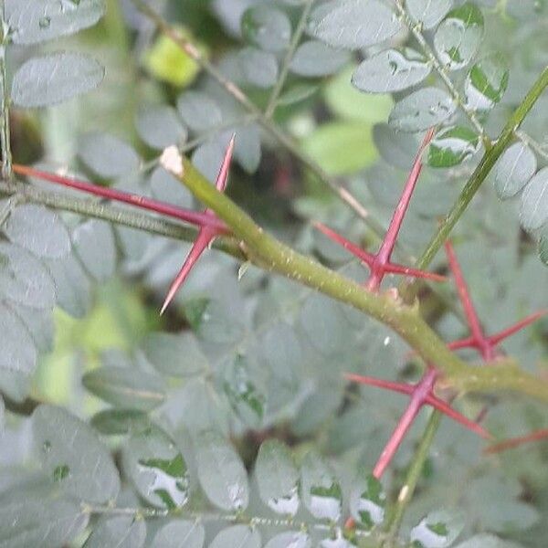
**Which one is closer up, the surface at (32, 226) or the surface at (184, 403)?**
The surface at (32, 226).

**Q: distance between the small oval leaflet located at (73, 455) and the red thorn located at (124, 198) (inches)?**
2.6 inches.

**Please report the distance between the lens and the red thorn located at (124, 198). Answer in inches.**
9.8 inches.

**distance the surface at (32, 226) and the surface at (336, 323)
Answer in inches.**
4.8 inches.

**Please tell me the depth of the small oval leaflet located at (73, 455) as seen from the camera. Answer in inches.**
11.0 inches.

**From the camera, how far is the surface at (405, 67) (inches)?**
10.8 inches.

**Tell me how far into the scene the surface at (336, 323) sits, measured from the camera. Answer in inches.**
14.3 inches.

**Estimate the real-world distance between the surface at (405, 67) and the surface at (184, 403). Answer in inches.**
5.6 inches.

